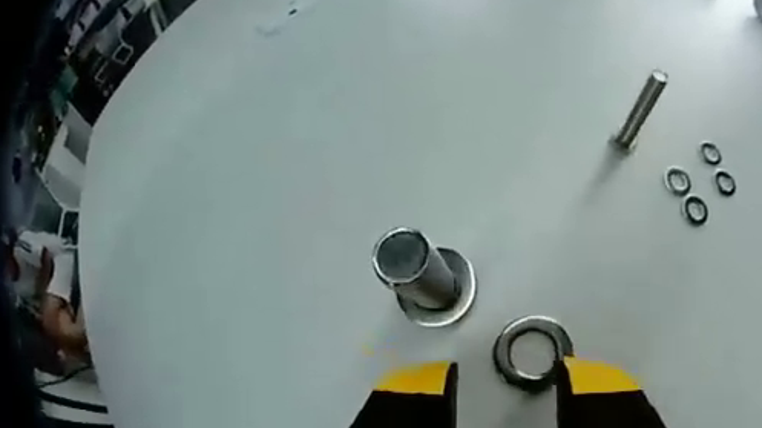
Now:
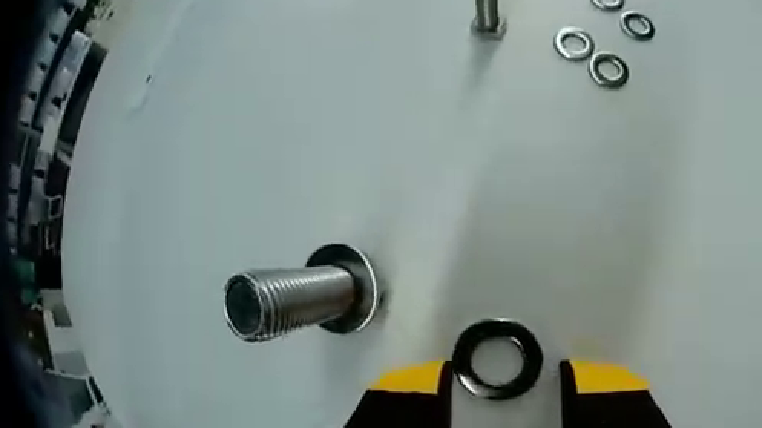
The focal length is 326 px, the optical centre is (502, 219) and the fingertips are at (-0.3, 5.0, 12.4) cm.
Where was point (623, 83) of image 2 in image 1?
[701, 223]
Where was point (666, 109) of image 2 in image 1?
[723, 253]
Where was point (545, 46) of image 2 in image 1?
[656, 174]
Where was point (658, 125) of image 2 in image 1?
[714, 262]
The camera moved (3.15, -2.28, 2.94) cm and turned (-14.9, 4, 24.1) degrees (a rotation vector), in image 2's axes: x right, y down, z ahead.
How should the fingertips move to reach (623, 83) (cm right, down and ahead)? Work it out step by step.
Match in image 1: (701, 223)
Lens distortion: too large to triangulate
Depth ≈ 13.1 cm
Right of the camera ≈ 5.5 cm
Down from the camera ≈ -6.1 cm
Offset = (right, down, depth) − fingertips = (5.5, -6.1, 13.1) − (-0.3, 5.0, 12.4) = (5.8, -11.1, 0.7) cm
Is that point where the fingertips would close? no
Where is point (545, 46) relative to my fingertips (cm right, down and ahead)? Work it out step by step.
Match in image 1: (656, 174)
Lens distortion: too large to triangulate
Depth ≈ 13.5 cm
Right of the camera ≈ 2.0 cm
Down from the camera ≈ -8.0 cm
Offset = (right, down, depth) − fingertips = (2.0, -8.0, 13.5) − (-0.3, 5.0, 12.4) = (2.3, -13.0, 1.1) cm
Is that point where the fingertips would close? no
